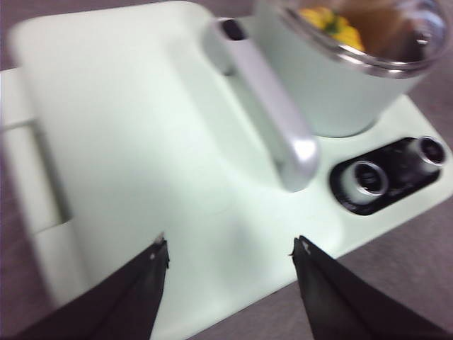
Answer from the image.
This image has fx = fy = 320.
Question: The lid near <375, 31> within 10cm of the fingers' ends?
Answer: Nope

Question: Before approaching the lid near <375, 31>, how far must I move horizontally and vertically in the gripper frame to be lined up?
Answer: Right by 13.3cm, up by 8.7cm

